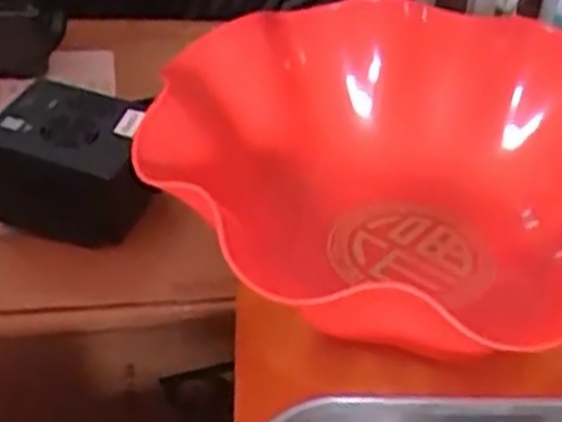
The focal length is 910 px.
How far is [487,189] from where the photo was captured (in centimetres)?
43.0

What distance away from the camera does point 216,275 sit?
0.47m

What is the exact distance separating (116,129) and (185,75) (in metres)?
0.12

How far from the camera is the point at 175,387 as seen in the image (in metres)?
0.48

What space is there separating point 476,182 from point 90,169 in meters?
0.19

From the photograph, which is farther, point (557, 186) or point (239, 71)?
point (239, 71)

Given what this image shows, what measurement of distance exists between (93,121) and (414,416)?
0.29 metres

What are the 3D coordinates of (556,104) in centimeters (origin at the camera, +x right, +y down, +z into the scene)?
(13.0, -5.0, 42.7)

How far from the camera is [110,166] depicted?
1.526 feet

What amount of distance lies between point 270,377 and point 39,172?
0.657 ft

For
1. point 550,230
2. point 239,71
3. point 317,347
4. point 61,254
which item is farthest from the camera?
point 61,254

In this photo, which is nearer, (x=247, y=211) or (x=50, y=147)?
(x=247, y=211)

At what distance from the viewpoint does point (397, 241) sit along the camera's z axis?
0.41 meters

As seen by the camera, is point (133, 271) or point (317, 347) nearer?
point (317, 347)

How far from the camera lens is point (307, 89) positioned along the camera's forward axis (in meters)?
0.48

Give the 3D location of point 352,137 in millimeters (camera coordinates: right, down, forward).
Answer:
(37, -38, 473)

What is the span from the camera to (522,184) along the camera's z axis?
0.42 metres

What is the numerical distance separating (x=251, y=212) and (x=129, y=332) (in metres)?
0.09

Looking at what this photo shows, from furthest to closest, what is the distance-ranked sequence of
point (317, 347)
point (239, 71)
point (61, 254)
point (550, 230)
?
point (61, 254) → point (239, 71) → point (550, 230) → point (317, 347)

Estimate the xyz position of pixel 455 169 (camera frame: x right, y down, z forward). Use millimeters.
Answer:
(84, -20, 438)

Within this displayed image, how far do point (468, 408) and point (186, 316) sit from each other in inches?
8.09

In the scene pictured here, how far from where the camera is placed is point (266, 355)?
34.2cm

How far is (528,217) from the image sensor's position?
40.9cm
